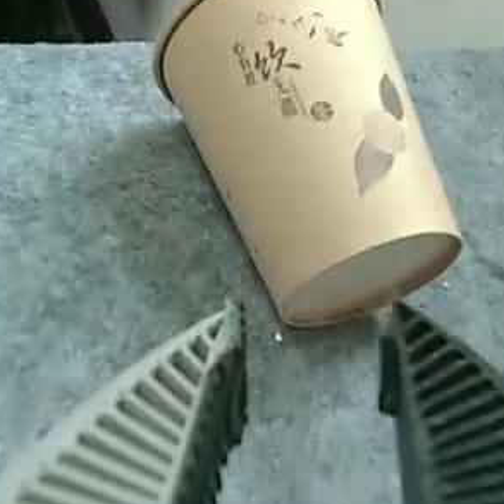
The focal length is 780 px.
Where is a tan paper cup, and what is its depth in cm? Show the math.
Location: (277, 64)
Edge pixels: (208, 170), (410, 100)
Apparent size = sqrt((410 - 208)^2 + (170 - 100)^2) = 214 px
True size ≈ 5.6 cm
Distance = focal length * true size / apparent size = 780 * 5.6 / 214 = 20.4 cm
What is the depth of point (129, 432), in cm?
9.6
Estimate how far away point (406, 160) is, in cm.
19.4
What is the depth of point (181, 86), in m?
0.21
